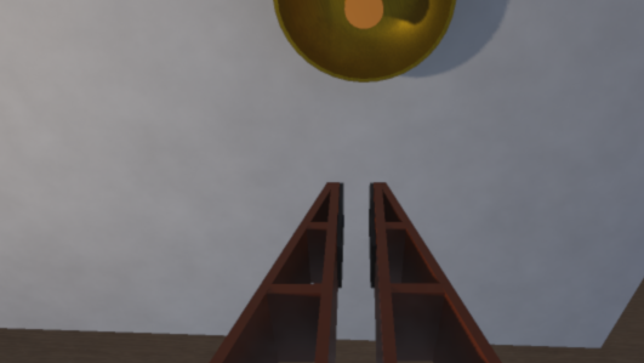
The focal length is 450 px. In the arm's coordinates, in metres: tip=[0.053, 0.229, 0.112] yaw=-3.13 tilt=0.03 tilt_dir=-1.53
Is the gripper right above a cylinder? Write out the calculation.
Cylinder: at (364, 3)
Going straight down, the gripper lands at: (357, 7)
Error right in the image ~ 0.005 m
Error up in the image ~ 0.003 m
Image right, in the arm's axes = (cos(yaw), sin(yaw)) = (cos(-3.13), sin(-3.13)) = (-1.000, -0.012)
Image up, in the arm's axes = (-sin(yaw), cos(yaw)) = (0.012, -1.000)
Move = error right * image right + error up * image up = 0.005 * (-1.000, -0.012) + 0.003 * (0.012, -1.000) = (-0.005, -0.003) m
New position = tip + move = (0.053, 0.229) + (-0.005, -0.003) = (0.048, 0.226) m
Length of the move = sqrt((-0.005)**2 + (-0.003)**2) = 0.006 m
Lined up (within 0.02 m)? 0.006 < 0.02, so yes
